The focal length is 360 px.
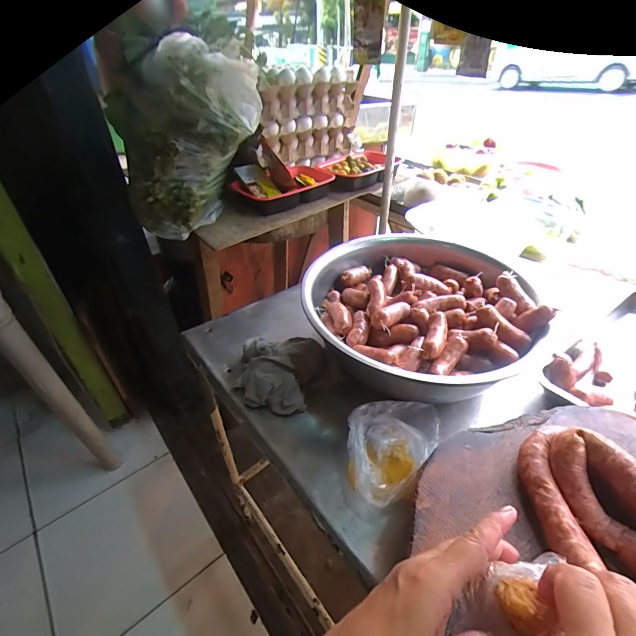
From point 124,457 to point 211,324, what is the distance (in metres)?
0.77

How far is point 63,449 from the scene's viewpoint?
1.22m

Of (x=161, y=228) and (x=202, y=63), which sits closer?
(x=202, y=63)

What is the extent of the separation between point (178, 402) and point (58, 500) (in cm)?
42.9

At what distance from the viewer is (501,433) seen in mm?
393

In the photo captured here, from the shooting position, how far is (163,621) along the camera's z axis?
86.7cm

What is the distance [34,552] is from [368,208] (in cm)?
137.5

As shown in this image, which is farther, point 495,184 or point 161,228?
point 495,184

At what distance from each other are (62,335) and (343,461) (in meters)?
0.91

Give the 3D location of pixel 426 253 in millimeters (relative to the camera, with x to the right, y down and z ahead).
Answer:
(220, -129, 732)

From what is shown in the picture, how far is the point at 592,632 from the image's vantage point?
0.599 feet

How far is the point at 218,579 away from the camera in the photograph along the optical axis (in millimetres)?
920

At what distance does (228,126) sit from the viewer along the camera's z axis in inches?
22.44

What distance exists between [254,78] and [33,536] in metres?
1.30

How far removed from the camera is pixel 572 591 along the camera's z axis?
0.20 m

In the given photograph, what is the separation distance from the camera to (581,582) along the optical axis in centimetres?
20.2

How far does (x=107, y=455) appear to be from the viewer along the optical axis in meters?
1.09

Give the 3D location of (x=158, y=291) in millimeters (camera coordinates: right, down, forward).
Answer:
(-495, -81, 1125)

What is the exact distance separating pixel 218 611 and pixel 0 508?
750 millimetres

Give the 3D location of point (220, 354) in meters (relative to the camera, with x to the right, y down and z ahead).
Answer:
(-0.170, 0.063, 0.632)

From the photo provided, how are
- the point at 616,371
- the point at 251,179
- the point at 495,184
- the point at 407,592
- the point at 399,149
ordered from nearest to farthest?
the point at 407,592
the point at 616,371
the point at 251,179
the point at 495,184
the point at 399,149

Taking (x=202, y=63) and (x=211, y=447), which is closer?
(x=202, y=63)

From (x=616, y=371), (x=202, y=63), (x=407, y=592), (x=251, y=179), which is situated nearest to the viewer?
(x=407, y=592)
